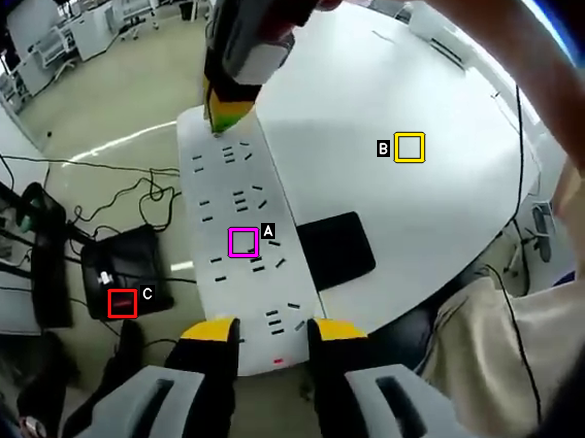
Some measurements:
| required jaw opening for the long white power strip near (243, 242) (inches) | 2.8 |
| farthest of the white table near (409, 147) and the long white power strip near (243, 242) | white table |
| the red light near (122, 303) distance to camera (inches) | 28.0 |
